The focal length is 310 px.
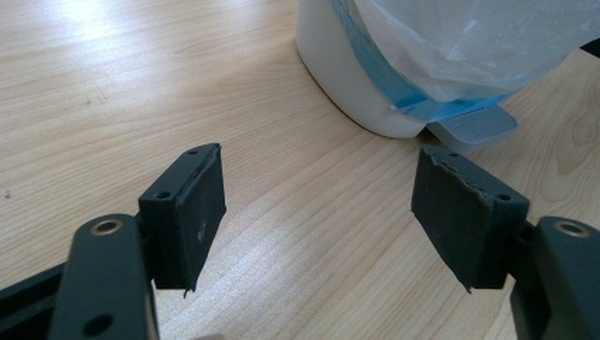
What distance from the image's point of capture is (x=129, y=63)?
24.8 centimetres

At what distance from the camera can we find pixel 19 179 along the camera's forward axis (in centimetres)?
17.3

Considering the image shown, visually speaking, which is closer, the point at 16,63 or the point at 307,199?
the point at 307,199

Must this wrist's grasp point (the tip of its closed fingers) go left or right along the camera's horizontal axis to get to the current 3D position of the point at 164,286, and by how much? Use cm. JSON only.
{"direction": "left", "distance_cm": 4.5}

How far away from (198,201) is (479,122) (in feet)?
0.720

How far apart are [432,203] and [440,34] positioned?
100 mm

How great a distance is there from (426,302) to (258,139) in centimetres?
14.8

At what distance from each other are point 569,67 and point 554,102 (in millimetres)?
104

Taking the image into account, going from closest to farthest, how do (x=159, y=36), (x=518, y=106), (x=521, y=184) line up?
1. (x=521, y=184)
2. (x=159, y=36)
3. (x=518, y=106)

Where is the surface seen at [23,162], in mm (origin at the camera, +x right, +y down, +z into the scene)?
(-163, -5, 180)

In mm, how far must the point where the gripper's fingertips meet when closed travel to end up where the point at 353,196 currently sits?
98

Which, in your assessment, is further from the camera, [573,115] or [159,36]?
[573,115]

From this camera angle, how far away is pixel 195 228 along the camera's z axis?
3.28 inches

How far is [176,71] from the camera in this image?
0.251 meters

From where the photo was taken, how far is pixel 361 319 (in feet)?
0.521

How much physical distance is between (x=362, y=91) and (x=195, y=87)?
130 millimetres

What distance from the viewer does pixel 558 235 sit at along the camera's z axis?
6.3cm

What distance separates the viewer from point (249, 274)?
0.535 feet

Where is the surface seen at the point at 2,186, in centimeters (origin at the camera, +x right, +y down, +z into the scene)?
(-16.5, 0.9, 16.9)

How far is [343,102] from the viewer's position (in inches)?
9.72

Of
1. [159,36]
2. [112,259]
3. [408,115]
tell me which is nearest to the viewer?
[112,259]

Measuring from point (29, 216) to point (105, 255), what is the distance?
0.473ft

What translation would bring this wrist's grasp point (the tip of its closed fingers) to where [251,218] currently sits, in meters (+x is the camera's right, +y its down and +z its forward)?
(-0.039, 0.027, 0.071)

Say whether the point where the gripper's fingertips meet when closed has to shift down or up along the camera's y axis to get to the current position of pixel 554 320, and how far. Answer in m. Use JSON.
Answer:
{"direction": "down", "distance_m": 0.025}

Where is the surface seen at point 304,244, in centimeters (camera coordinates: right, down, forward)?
(0.3, 4.3, 17.9)

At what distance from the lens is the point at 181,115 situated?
22.2cm
